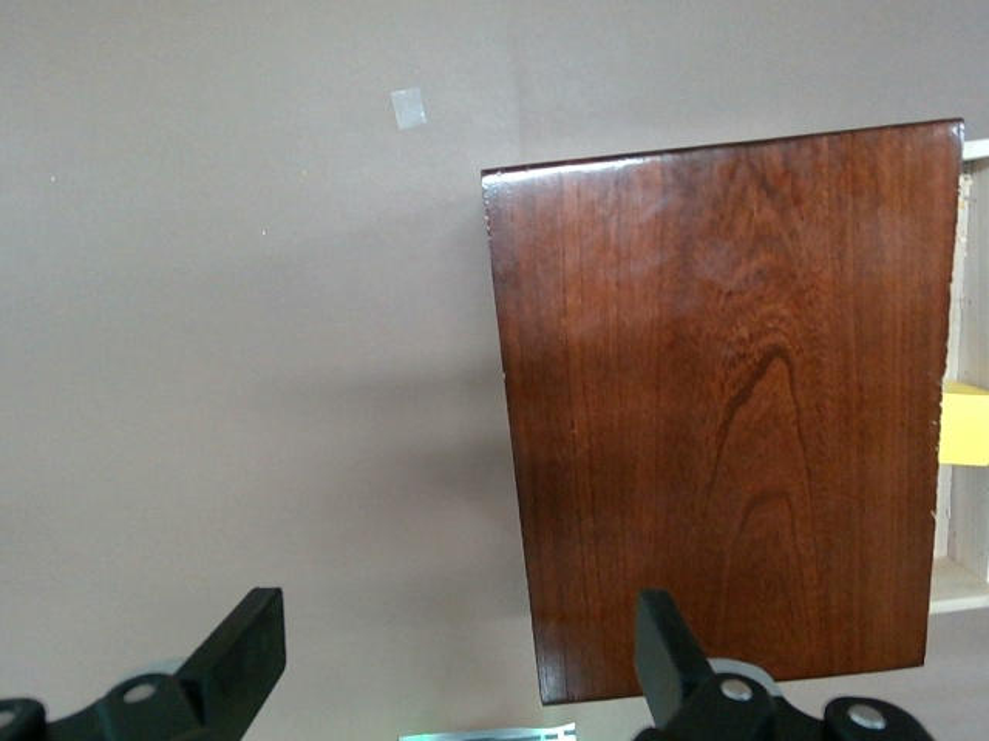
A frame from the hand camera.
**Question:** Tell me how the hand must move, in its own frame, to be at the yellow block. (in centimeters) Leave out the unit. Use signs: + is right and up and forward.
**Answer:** (31.1, 2.6, 22.5)

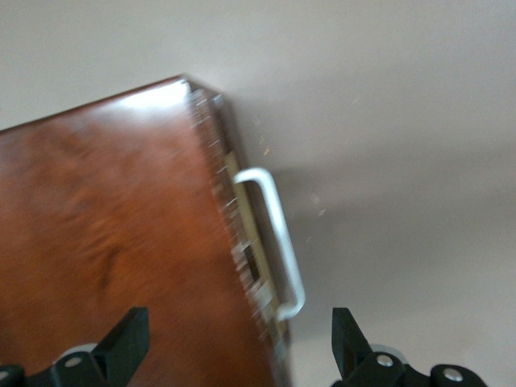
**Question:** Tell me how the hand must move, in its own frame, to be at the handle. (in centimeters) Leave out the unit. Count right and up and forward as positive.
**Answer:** (0.9, 7.1, 14.0)

